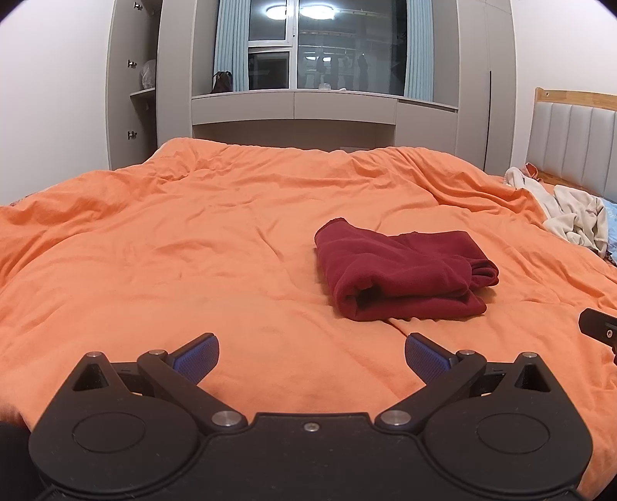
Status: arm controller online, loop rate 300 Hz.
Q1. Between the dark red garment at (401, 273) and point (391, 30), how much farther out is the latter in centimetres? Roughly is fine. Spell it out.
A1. one hundred sixty-nine centimetres

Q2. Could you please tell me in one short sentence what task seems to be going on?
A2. It looks like a cloth item is being folded or picked up.

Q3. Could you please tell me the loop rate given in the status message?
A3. 300 Hz

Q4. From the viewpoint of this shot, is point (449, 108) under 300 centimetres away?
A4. yes

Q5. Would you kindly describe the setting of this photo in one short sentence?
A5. It is an indoor room that looks like a bedroom, with cabinets and a window in the background.

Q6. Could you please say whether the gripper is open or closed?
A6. It is open.

